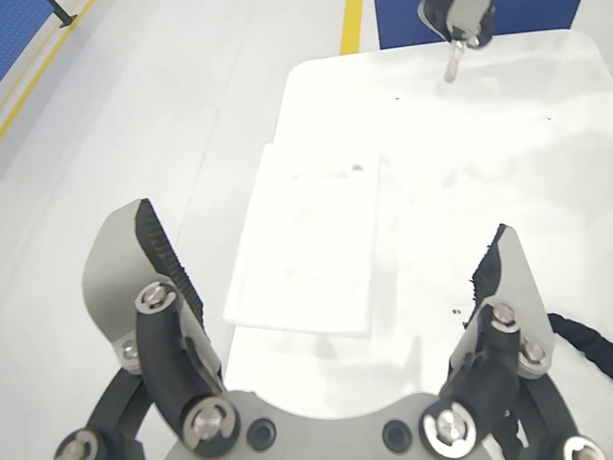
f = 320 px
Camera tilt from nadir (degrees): 30°
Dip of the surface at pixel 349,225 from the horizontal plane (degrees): 6°
